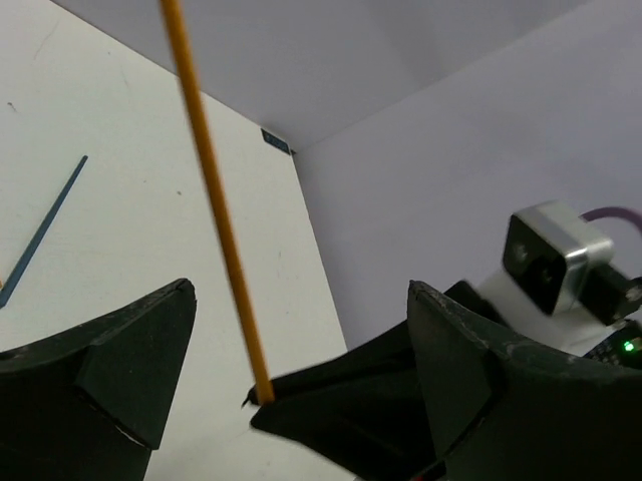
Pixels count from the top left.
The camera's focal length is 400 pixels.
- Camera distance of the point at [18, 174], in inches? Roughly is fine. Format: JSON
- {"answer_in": 14}
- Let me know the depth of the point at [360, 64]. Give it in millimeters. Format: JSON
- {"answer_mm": 739}
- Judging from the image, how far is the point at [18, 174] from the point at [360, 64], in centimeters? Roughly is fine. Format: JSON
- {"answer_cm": 59}
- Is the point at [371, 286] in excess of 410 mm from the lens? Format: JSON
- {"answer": true}
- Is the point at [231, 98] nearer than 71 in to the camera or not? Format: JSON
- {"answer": true}
